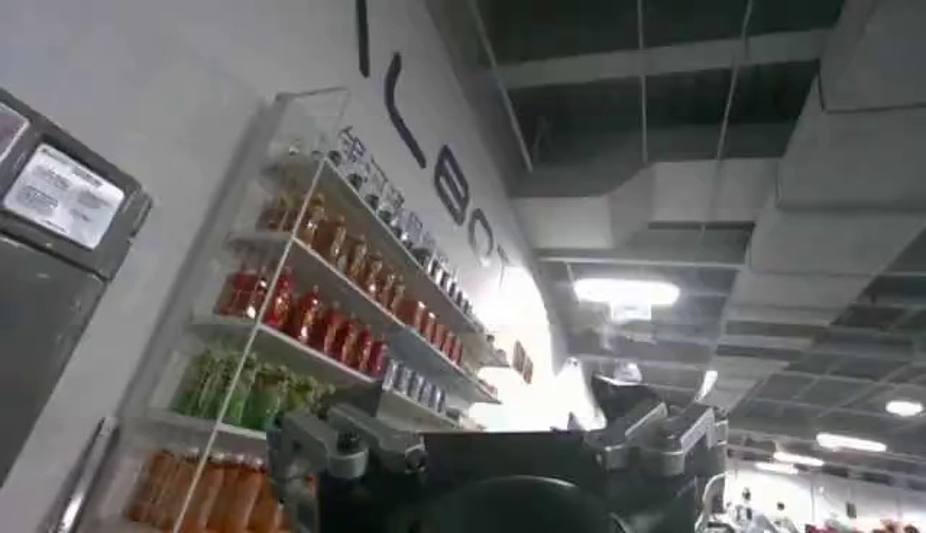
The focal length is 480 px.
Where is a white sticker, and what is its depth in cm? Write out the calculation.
Position in the image: (60, 194)
Opposite edges: (49, 228), (80, 164)
Size in pixels = √((80 - 49)² + (228 - 164)²) = 71 px
True size ≈ 8.3 cm
Distance from the camera = focal length · true size / size in pixels = 480 · 8.3 / 71 = 56.1 cm
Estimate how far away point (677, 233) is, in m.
5.416
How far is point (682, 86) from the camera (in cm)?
400.3
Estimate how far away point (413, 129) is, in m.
2.988
